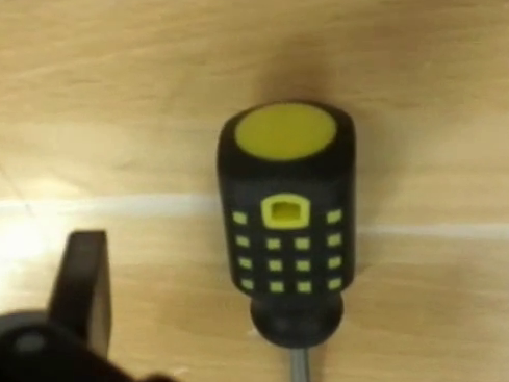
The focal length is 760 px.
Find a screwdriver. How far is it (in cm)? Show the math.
Location: (287, 138)
Edges: (229, 257), (353, 257)
Size in the image = 353 - 229 = 124 px
True size ≈ 2.6 cm
Depth = focal length × true size / size in the image = 760 × 2.6 / 124 = 15.9 cm
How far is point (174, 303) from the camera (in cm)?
21.2
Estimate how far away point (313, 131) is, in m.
0.152
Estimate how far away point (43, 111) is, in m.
0.187
